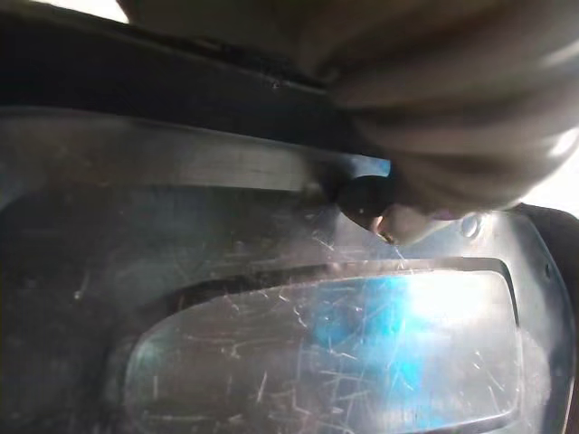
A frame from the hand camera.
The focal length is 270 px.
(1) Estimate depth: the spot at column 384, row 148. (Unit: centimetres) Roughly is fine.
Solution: Around 6 cm
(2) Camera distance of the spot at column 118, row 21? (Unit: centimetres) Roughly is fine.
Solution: Around 8 cm
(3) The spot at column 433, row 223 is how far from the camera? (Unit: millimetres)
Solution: Around 76 mm
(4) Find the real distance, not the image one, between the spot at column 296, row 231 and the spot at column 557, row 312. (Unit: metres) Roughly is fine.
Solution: Around 0.16 m
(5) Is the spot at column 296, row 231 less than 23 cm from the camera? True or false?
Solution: True
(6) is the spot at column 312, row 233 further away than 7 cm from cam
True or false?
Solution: True
